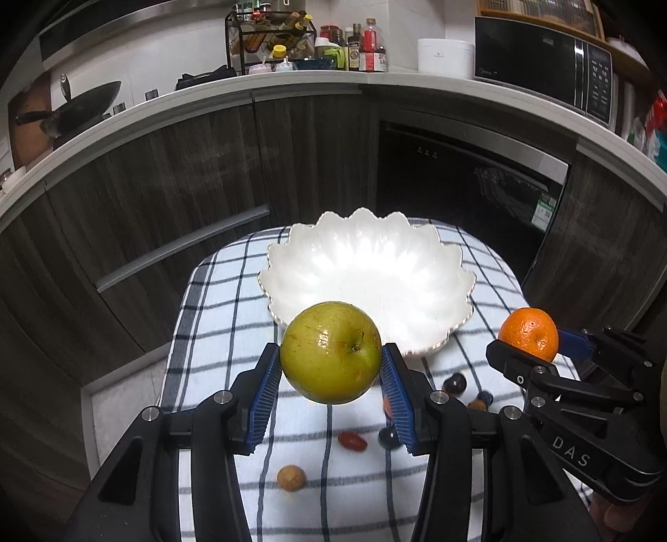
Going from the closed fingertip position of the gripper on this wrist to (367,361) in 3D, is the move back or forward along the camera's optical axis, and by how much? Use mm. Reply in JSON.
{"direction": "back", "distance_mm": 32}

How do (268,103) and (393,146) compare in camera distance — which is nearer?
(268,103)

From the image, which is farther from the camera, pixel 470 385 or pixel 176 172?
pixel 176 172

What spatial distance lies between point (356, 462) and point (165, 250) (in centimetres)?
67.6

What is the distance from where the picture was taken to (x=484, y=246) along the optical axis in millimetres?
456

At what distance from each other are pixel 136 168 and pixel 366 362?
0.65 m

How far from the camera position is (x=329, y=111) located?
636 millimetres

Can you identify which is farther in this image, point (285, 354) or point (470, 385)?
point (470, 385)

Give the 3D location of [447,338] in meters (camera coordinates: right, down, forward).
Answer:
(0.119, 0.056, 0.240)

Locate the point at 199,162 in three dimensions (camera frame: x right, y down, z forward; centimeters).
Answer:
(-32.7, -30.2, 52.8)

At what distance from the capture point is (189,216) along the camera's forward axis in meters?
0.59

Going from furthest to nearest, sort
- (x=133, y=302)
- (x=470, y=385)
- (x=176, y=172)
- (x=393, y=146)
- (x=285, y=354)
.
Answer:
(x=393, y=146) > (x=133, y=302) > (x=176, y=172) > (x=470, y=385) > (x=285, y=354)

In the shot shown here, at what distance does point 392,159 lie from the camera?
0.74 meters

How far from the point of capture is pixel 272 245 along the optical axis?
35.6cm

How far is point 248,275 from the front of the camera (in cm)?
41.2

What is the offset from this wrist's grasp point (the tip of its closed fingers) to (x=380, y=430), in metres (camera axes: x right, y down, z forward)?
(0.049, 0.108, 0.088)

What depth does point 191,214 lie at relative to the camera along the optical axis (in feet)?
1.96

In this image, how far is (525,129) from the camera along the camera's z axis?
0.35m

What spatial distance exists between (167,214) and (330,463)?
0.65 m

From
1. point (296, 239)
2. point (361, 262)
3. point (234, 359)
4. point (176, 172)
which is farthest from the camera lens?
point (176, 172)

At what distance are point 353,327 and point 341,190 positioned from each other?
819 mm

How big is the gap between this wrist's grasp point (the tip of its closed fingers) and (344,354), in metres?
0.04

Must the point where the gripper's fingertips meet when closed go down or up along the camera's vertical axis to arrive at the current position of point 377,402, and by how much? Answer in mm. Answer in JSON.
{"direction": "down", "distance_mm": 95}

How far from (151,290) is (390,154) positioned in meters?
0.86

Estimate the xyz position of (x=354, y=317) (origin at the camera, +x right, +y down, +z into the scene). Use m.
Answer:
(0.010, 0.014, 0.107)

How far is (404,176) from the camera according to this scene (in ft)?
2.43

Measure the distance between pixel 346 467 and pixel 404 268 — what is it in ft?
1.00
